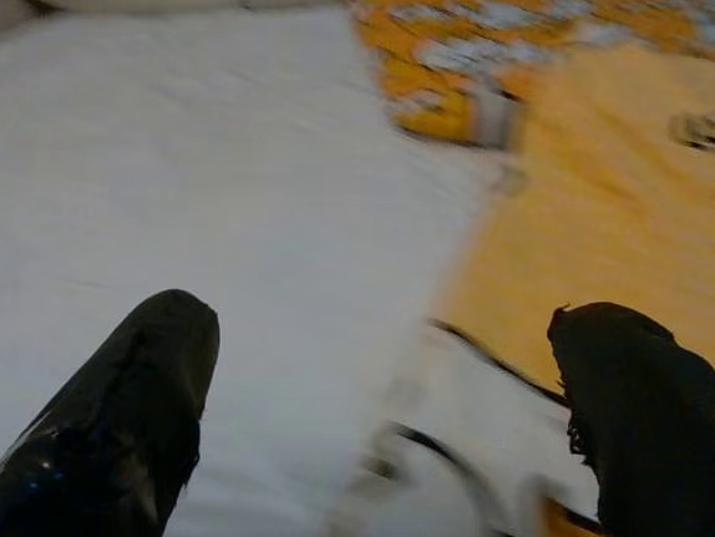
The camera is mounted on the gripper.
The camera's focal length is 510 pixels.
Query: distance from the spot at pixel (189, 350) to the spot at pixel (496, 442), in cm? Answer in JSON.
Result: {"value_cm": 23.1}
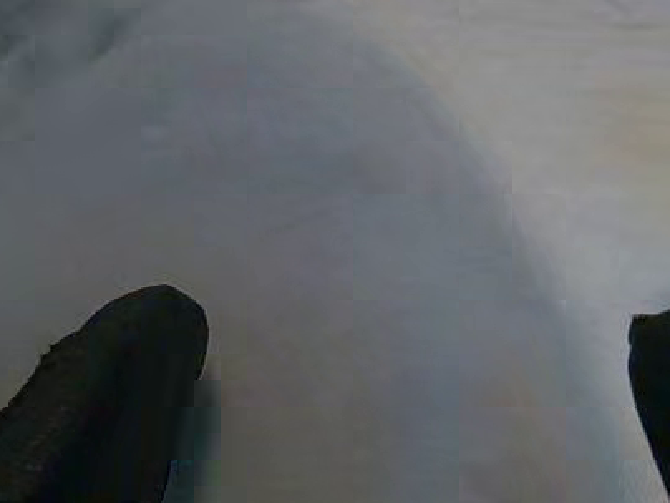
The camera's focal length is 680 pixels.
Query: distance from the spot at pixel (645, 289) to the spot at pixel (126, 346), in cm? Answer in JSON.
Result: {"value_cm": 36.7}
